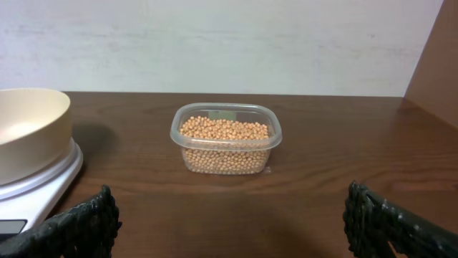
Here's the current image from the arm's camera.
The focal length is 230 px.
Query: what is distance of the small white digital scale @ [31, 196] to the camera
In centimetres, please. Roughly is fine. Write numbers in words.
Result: twenty-eight centimetres
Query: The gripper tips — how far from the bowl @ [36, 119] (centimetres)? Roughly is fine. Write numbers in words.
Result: thirty-nine centimetres
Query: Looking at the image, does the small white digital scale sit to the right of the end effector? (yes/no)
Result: no
